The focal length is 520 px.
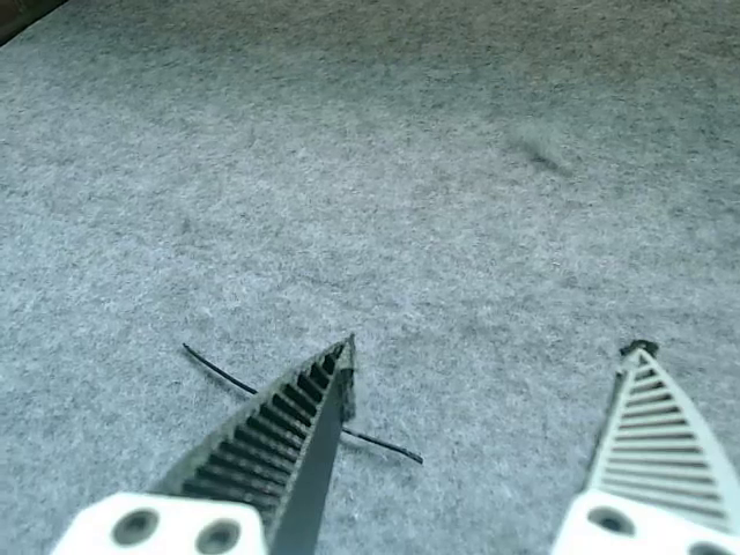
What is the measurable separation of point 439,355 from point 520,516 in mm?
62

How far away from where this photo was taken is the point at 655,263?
0.219 meters

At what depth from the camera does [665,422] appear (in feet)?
0.307

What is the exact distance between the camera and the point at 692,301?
0.676 feet

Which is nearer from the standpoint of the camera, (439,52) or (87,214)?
(87,214)

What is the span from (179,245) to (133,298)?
0.034 m

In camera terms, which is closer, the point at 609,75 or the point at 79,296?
the point at 79,296

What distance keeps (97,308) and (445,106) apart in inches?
8.28

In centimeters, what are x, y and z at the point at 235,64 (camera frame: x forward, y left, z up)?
(35.4, 9.0, 14.3)

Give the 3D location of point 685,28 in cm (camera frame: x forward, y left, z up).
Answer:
(32.2, -19.5, 15.3)

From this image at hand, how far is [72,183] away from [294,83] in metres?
0.143

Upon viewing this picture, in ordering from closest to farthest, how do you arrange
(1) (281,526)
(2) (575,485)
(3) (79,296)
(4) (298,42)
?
1. (1) (281,526)
2. (2) (575,485)
3. (3) (79,296)
4. (4) (298,42)

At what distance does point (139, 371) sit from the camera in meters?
0.215

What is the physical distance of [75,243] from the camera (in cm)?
26.4

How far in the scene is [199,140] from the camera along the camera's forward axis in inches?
12.07

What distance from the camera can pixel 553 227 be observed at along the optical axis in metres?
0.237

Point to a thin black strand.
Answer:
(219,371)

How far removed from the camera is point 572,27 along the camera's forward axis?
33.5 centimetres
